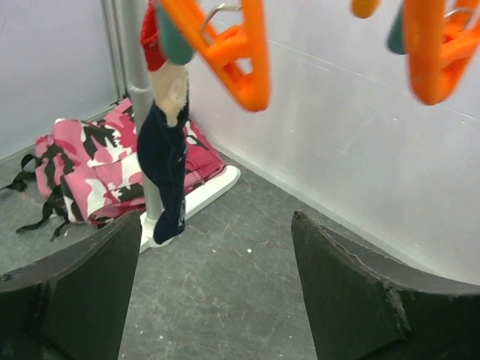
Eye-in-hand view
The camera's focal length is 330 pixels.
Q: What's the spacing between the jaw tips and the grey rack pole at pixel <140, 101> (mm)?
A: 230
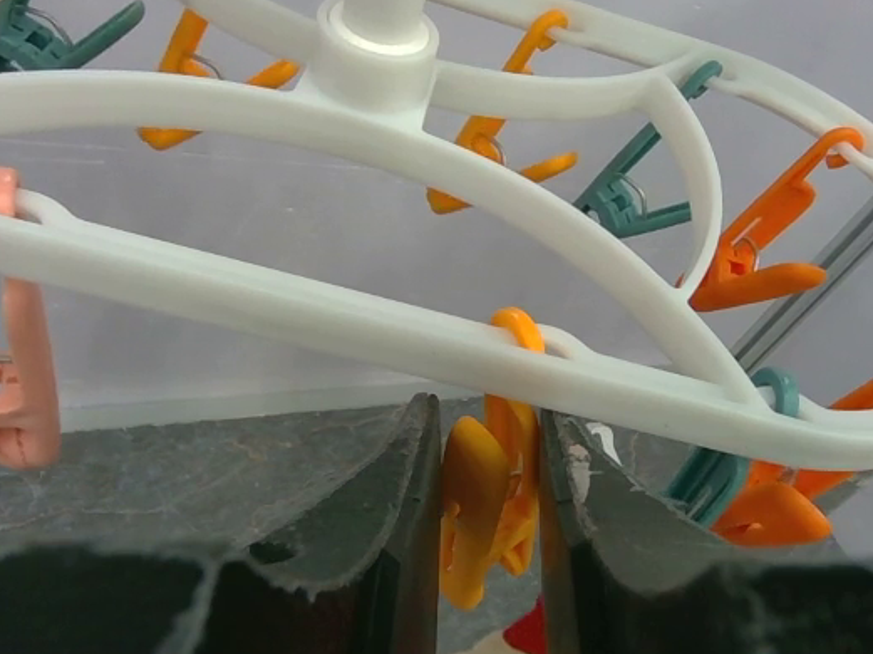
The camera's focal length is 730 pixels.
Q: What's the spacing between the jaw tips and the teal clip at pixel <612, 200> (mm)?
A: 107
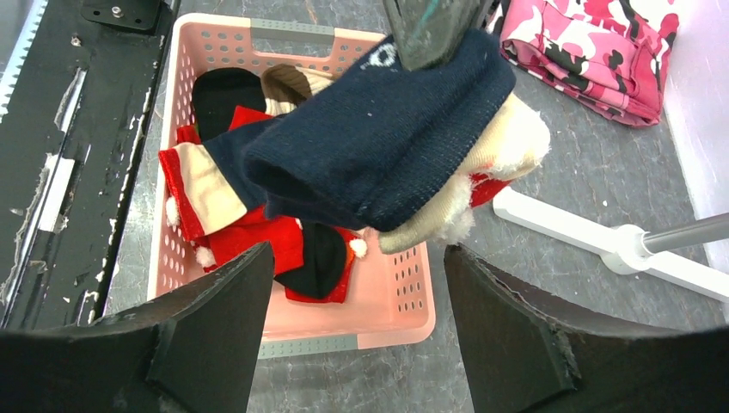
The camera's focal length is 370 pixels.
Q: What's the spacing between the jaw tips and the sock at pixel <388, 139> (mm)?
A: 69
